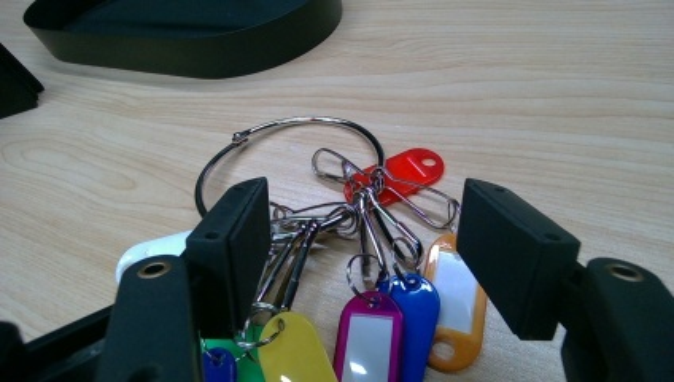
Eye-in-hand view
Checking: how far is pixel 321,72 from pixel 542,280? Use m. Number only.
Answer:
0.187
For this image, determine the depth of pixel 526,29. Use m. Number only.
Answer:
0.218
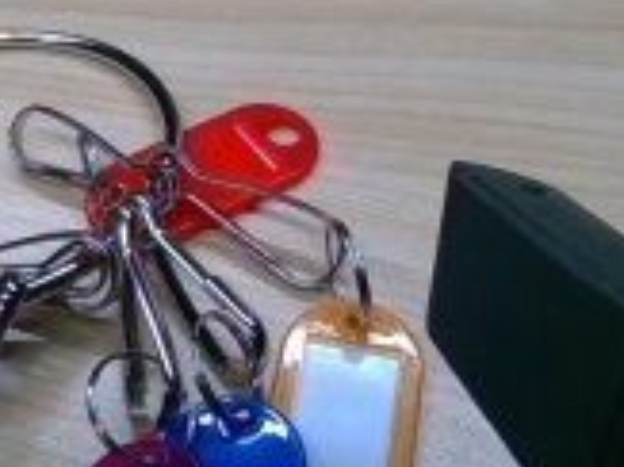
Checking: how far is pixel 315,296 from pixel 415,32? Use m. Number only.
Answer:
0.073
For this image, determine the depth of pixel 315,296. Use m. Number only.
Answer:
0.144
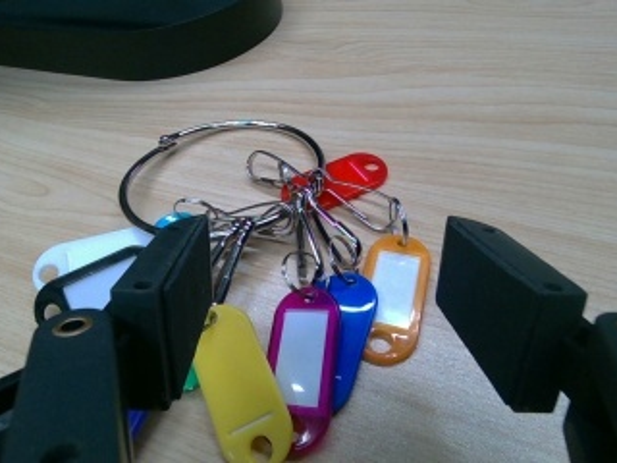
Checking: how far is pixel 494,176 from pixel 45,282? Use m. Number only.
Answer:
0.178
For this image, determine the depth of pixel 249,307. Use m. Number only.
Answer:
0.145
